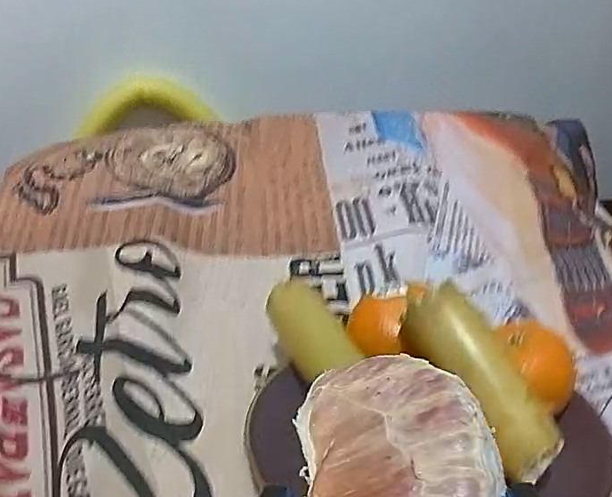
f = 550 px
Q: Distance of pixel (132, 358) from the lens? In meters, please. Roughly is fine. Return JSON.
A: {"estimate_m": 0.32}
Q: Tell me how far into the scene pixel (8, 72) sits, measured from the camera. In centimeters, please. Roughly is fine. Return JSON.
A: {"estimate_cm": 109}
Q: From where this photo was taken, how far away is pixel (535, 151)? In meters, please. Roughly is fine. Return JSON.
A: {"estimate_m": 0.56}
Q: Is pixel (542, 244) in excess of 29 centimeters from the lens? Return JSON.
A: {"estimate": true}
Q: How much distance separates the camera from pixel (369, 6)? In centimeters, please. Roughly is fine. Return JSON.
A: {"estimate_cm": 123}
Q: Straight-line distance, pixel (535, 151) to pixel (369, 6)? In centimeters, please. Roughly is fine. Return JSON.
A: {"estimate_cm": 83}
